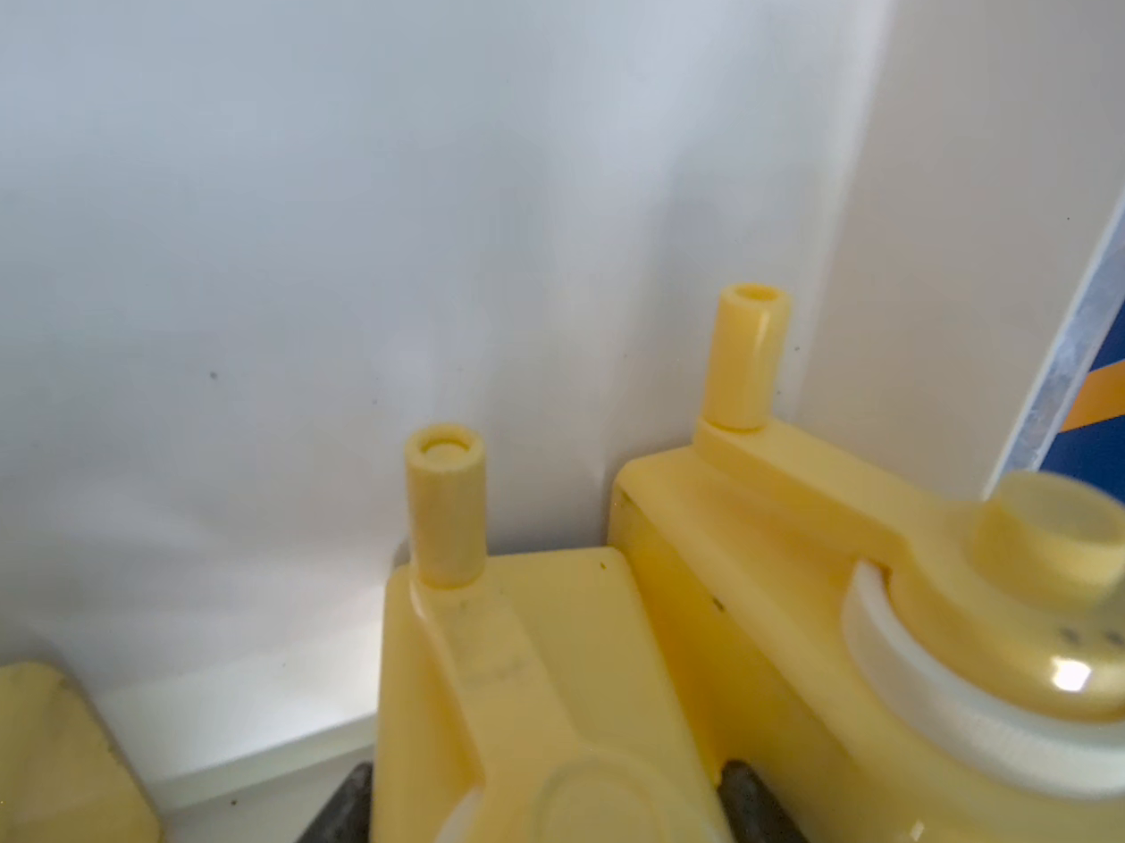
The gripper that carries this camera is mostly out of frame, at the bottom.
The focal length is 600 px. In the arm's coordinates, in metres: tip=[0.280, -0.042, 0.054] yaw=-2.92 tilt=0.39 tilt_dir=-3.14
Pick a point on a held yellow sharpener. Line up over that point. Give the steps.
Held yellow sharpener: at (529, 700)
Going straight down, the gripper lands at: (484, 606)
Offset right in the image: about -0.005 m, ignoring height (the point only appears right of the landing spot because of the viewpoint)
Offset up in the image: about 0.029 m, ignoring height (the point only appears below the landing spot because of the viewpoint)
Image right, in the arm's axes = (cos(yaw), sin(yaw)) = (cos(-2.92), sin(-2.92)) = (-0.976, -0.220)
Image up, in the arm's axes = (-sin(yaw), cos(yaw)) = (0.220, -0.976)
Move = offset right * image right + offset up * image up = -0.005 * (-0.976, -0.220) + 0.029 * (0.220, -0.976) = (0.011, -0.027) m
Goal = tip + move = (0.280, -0.042) + (0.011, -0.027) = (0.291, -0.069) m
Length of the move = sqrt(0.011^2 + (-0.027)^2) = 0.029 m
Lined up to begin with (within 0.02 m)? 0.029 >= 0.02, so no
